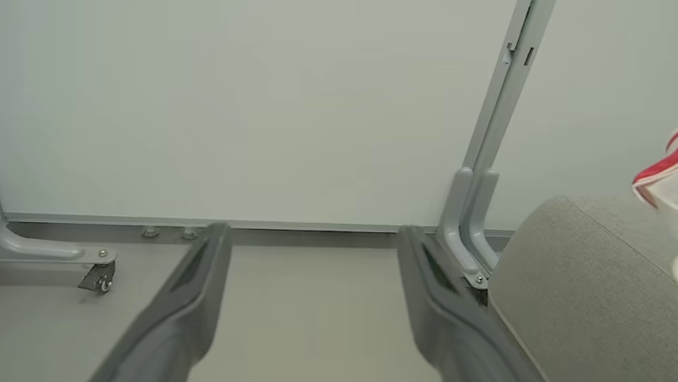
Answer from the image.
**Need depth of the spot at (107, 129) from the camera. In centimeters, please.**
73.7 centimeters

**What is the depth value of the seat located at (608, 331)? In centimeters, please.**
51.3 centimeters

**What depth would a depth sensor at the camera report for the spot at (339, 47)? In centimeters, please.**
76.7 centimeters

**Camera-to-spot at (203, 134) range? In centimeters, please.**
78.4 centimeters

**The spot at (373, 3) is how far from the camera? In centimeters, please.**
74.6 centimeters

